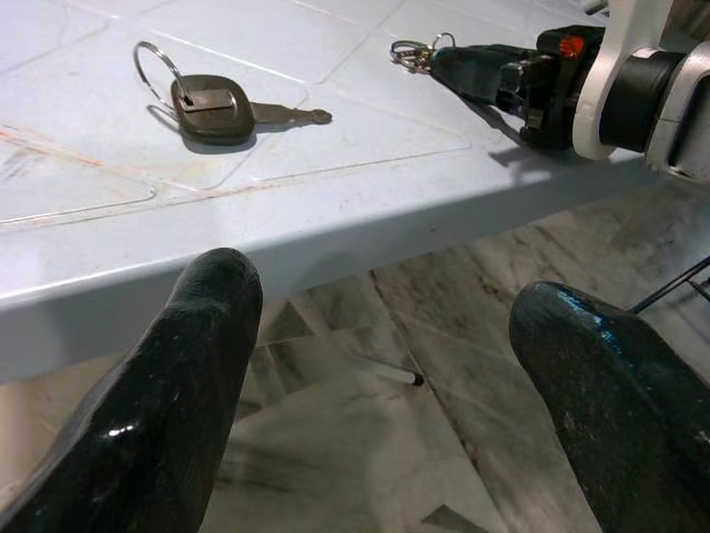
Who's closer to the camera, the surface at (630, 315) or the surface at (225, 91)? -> the surface at (630, 315)
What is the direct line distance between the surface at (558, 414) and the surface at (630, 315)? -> approximately 2.4 cm
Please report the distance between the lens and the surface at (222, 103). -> approximately 19.0 cm
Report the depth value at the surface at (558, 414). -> approximately 8.4 cm
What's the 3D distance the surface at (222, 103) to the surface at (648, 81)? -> approximately 18.8 cm
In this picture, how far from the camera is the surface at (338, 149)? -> approximately 21.7 cm
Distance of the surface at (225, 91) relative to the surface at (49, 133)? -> approximately 7.1 cm
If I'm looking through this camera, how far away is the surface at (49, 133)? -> approximately 17.6 cm
